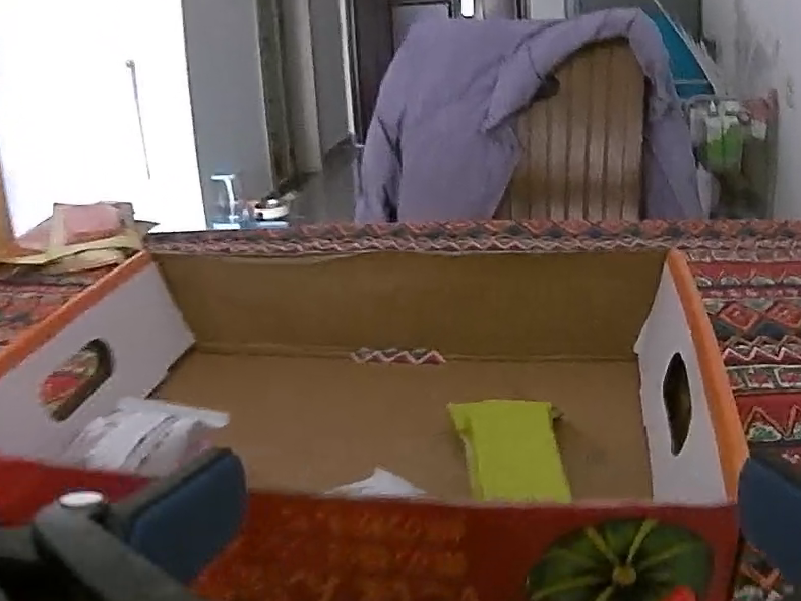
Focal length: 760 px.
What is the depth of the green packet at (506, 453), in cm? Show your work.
Physical span ≈ 4.1 cm
Endpoints: (466, 462), (557, 443)
Span in pixels = √((557 − 466)² + (462 − 443)²) = 93 px
Depth = focal length × physical span ÷ span in pixels = 760 × 4.1 ÷ 93 = 33.5 cm
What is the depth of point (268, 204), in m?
3.135
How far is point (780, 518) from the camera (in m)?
0.108
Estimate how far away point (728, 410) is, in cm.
25.6
